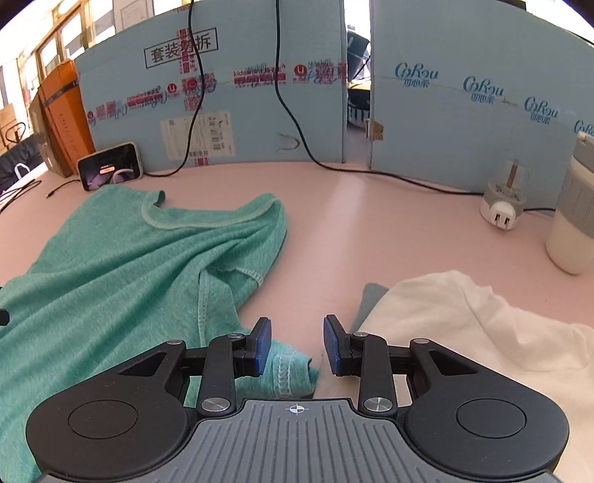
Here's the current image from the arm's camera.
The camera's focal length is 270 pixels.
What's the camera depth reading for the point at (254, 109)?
0.358 m.
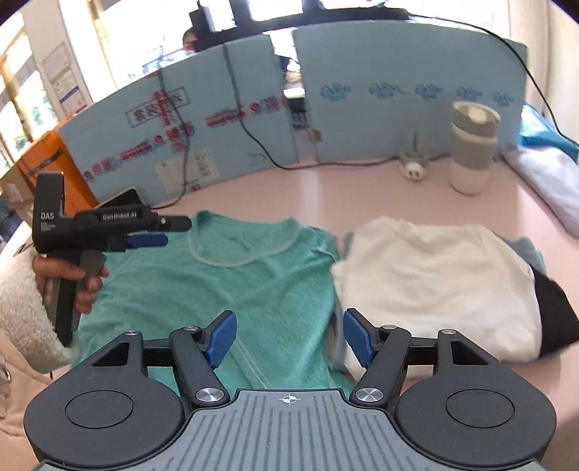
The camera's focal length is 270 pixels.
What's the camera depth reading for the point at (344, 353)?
0.264 m.
